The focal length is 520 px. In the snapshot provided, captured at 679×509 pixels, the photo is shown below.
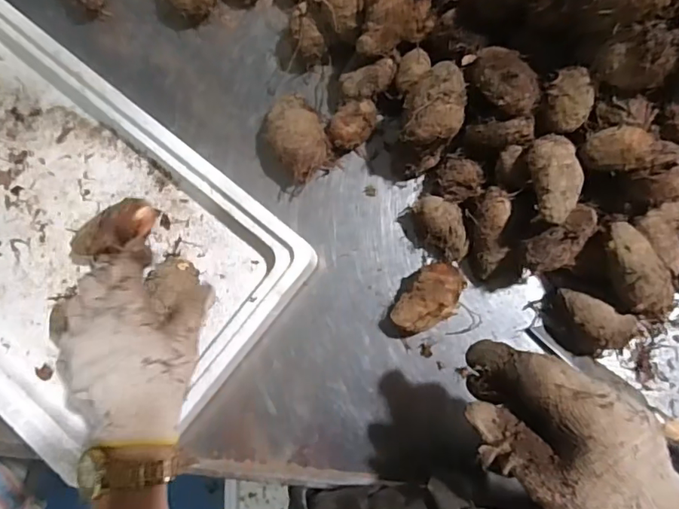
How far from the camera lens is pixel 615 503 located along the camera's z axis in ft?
0.945

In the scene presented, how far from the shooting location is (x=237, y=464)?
491 millimetres

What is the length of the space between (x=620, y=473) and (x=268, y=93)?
434 millimetres

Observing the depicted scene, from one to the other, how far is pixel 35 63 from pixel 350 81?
1.056 ft

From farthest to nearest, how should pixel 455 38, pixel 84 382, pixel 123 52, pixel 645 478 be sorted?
pixel 123 52 > pixel 455 38 > pixel 84 382 > pixel 645 478

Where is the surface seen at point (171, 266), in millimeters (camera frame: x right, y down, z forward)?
(-151, 10, 466)

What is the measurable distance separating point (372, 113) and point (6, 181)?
14.89 inches

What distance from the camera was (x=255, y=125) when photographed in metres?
0.530

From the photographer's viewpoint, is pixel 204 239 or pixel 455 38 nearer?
pixel 455 38

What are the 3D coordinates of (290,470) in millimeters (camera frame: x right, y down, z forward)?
(-46, 202, 488)

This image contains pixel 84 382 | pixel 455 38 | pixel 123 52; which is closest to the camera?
pixel 84 382

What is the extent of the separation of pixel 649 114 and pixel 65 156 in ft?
1.718

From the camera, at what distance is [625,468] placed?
0.954 feet

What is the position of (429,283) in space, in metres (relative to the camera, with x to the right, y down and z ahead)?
(0.077, 0.025, 0.456)

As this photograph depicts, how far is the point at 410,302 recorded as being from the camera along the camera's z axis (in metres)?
0.463

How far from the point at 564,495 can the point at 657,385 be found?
0.723ft

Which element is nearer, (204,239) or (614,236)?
(614,236)

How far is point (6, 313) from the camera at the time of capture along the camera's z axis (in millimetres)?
513

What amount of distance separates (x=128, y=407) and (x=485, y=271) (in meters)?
0.310

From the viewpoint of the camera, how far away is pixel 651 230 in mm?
426

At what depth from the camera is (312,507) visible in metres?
0.446

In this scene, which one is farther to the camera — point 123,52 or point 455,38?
point 123,52

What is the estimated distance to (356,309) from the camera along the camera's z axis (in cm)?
49.5
